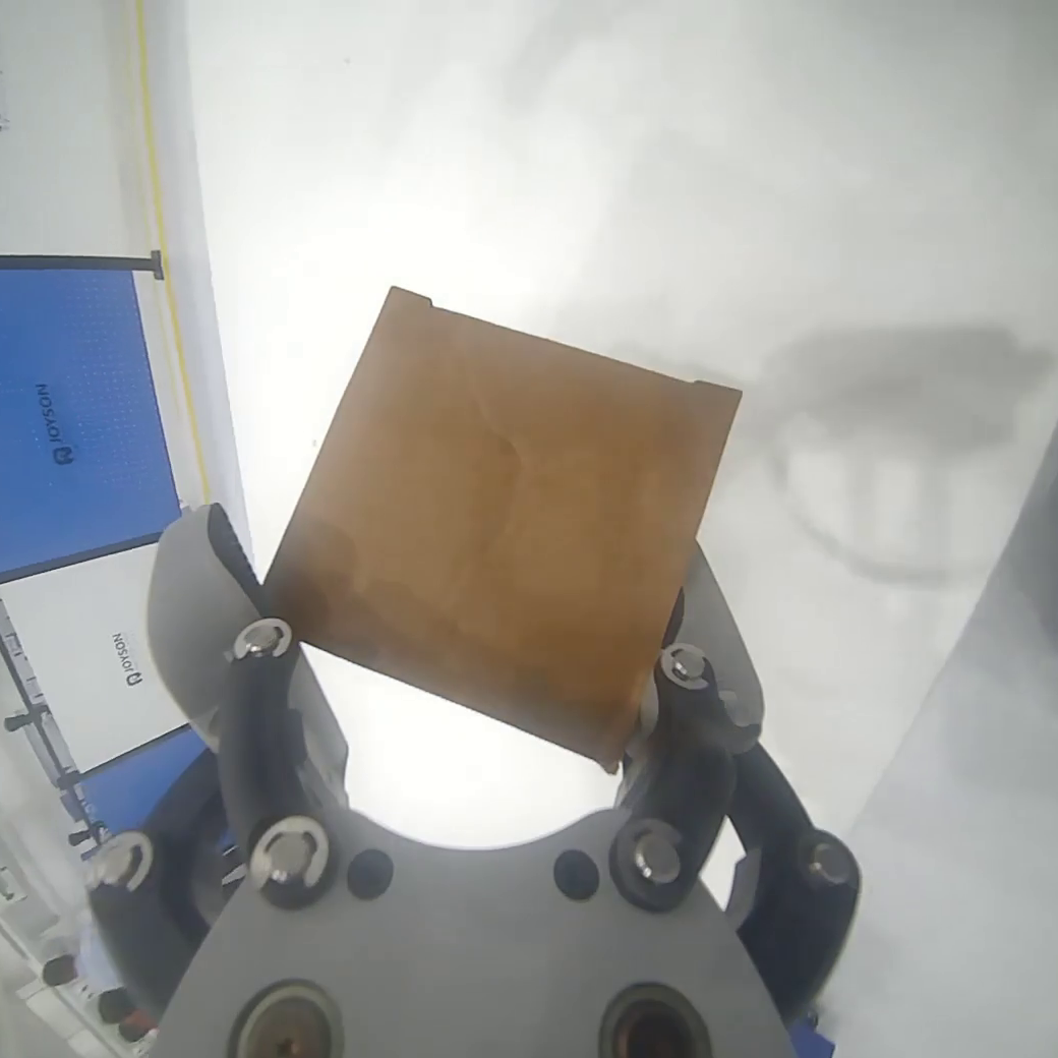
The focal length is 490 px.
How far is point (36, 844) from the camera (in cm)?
387.7
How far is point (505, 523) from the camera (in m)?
0.103
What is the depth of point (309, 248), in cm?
34.7
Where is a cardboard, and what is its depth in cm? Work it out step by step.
Pixel: (491, 531)
Endpoints: (326, 435), (680, 582)
Size in pixels = sqrt((680 - 326)^2 + (582 - 435)^2) = 383 px
Physical size ≈ 8.3 cm
Distance from the camera = focal length * physical size / size in pixels = 490 * 8.3 / 383 = 10.6 cm
